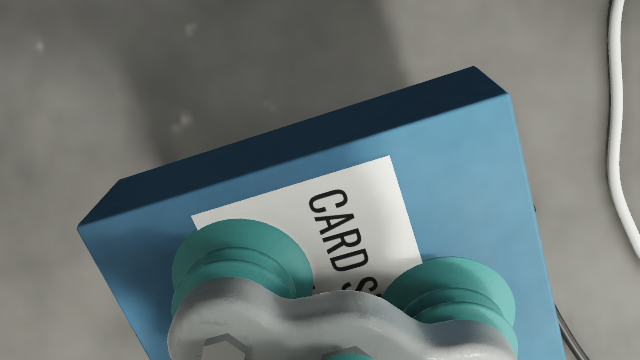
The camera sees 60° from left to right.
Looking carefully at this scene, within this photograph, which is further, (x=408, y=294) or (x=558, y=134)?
(x=558, y=134)

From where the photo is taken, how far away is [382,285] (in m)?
0.128

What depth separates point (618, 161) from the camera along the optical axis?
8.47 inches

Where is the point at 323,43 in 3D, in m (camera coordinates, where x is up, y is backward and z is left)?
(0.054, -0.220, -0.001)

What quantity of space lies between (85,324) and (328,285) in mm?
142

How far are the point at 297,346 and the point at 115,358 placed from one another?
0.491 feet

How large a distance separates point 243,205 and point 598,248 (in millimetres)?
161

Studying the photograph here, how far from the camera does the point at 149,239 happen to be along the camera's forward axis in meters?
0.125

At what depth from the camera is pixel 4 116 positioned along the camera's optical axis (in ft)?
0.737

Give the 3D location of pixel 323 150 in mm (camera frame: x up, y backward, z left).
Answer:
(6, -117, -1)

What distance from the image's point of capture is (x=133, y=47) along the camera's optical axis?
223mm

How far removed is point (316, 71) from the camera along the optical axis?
22.1 cm

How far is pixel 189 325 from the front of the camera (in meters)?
0.104

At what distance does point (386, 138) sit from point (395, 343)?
41 mm

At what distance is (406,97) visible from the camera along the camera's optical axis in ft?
0.427

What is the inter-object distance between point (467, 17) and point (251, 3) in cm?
8.5

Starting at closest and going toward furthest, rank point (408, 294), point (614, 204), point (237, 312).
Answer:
point (237, 312) < point (408, 294) < point (614, 204)

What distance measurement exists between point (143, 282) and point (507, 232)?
0.273 ft

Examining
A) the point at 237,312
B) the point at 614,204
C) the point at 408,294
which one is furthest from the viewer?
the point at 614,204

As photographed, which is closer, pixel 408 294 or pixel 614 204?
pixel 408 294

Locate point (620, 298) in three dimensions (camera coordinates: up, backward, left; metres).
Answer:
(-0.047, -0.220, -0.118)

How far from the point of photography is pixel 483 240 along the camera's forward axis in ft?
0.406

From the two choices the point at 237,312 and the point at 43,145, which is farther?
the point at 43,145
